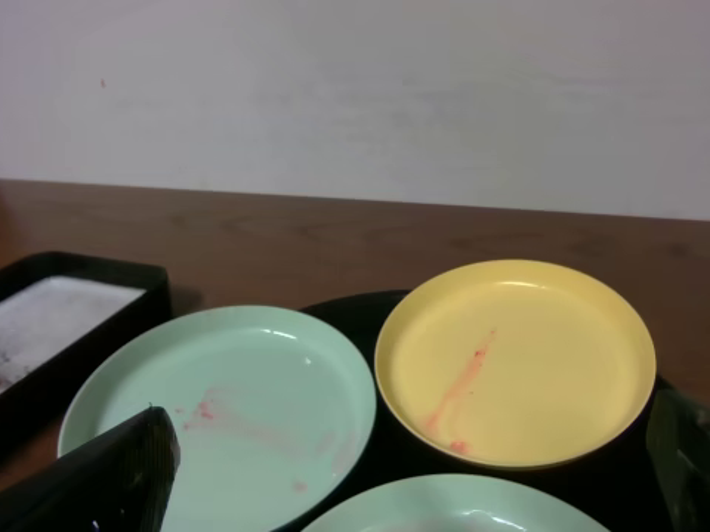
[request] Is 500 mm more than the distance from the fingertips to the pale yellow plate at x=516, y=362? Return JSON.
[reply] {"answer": true}
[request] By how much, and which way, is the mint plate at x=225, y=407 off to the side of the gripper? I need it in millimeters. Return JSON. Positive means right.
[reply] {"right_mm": -116}
